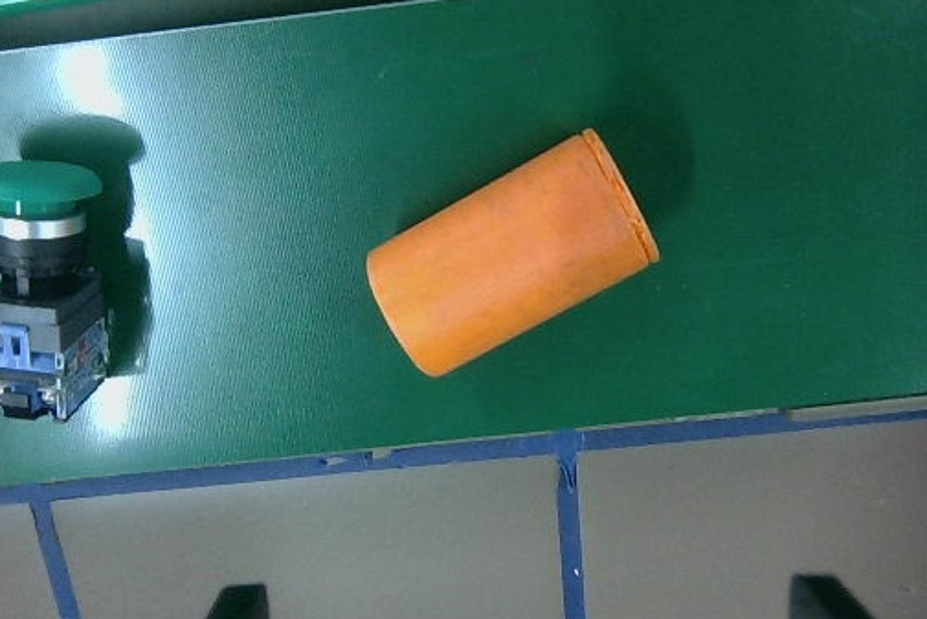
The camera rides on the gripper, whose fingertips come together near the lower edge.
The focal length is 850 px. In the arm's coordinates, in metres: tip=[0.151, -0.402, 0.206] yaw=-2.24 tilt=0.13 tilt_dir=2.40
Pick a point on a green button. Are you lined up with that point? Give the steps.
Green button: pixel (43, 190)
Spot straight below the gripper: (499, 356)
Error right in the image ≈ -0.138 m
Error up in the image ≈ 0.064 m
Image right, in the arm's axes = (cos(yaw), sin(yaw)) = (cos(-2.24), sin(-2.24)) = (-0.620, -0.784)
Image up, in the arm's axes = (-sin(yaw), cos(yaw)) = (0.784, -0.620)
Move = error right · image right + error up · image up = -0.138 · (-0.620, -0.784) + 0.064 · (0.784, -0.620) = (0.136, 0.069) m
New position = tip + move = (0.151, -0.402) + (0.136, 0.069) = (0.287, -0.333) m
Length of the move = √(0.136² + 0.069²) = 0.153 m
Lined up (within 0.02 m)? 0.153 ≥ 0.02, so no
